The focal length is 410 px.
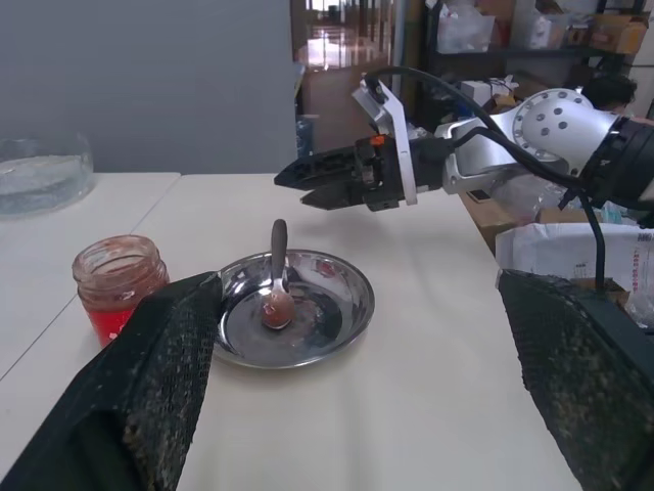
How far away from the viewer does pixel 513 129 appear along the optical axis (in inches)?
12.49

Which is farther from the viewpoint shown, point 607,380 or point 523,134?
point 523,134

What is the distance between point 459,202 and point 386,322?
24.0 cm

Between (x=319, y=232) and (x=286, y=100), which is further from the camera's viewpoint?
(x=286, y=100)

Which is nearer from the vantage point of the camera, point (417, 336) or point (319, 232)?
point (417, 336)

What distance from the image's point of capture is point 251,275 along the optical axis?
0.353 meters

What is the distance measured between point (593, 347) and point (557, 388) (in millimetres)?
14

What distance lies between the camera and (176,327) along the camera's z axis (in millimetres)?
72

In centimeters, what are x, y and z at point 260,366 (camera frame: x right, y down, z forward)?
(-4.4, 7.9, 26.9)

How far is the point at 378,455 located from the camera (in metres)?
0.235

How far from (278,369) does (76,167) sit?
467mm

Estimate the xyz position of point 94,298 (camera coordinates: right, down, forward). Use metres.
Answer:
(-0.152, 0.033, 0.264)

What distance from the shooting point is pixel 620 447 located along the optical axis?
0.199ft

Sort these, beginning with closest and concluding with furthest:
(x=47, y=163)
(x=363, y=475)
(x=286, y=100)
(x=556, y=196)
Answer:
(x=363, y=475)
(x=556, y=196)
(x=47, y=163)
(x=286, y=100)

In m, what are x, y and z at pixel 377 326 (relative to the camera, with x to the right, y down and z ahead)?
(0.041, 0.063, 0.325)

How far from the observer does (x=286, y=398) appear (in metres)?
0.268

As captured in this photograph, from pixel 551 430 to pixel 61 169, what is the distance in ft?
2.122

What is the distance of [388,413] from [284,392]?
0.070 meters

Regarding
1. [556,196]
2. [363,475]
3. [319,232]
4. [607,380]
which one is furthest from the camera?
[319,232]

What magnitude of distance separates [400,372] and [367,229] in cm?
18.8

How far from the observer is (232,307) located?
33.3 cm

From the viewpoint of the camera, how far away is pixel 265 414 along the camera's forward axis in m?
0.258

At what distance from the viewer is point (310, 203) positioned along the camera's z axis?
1.327 ft
